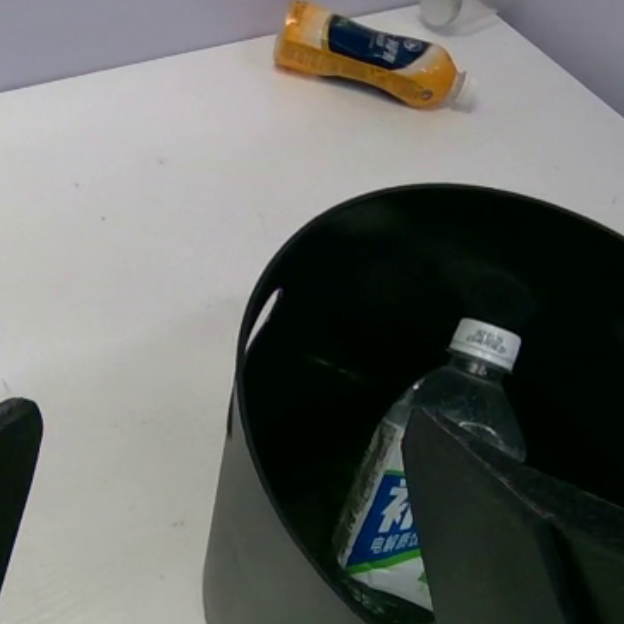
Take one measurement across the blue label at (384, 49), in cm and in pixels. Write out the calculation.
Actual size ≈ 9.4 cm
Edge pixels: (328, 32), (417, 59)
Size in the image = √((417 − 328)² + (59 − 32)²) = 93 px
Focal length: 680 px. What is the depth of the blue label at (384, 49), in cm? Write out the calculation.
Depth = focal length × actual size / size in the image = 680 × 9.4 / 93 = 68.7 cm
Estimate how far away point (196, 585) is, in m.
0.407
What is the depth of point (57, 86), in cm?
65.3
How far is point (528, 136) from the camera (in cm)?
71.8
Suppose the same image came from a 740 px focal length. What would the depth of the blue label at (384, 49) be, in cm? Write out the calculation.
Depth = focal length × actual size / size in the image = 740 × 9.4 / 93 = 74.8 cm
